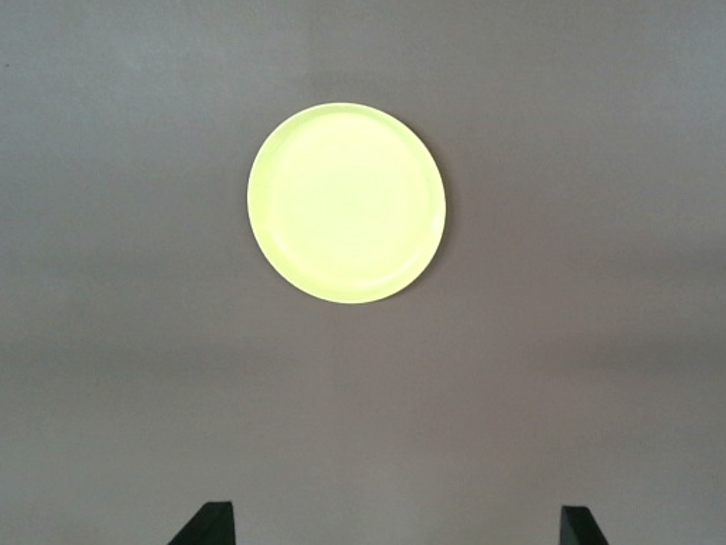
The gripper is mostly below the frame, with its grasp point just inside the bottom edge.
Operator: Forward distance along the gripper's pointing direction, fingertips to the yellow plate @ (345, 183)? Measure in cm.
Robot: roughly 37.7cm
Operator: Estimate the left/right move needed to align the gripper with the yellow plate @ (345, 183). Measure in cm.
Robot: 7.4cm to the left
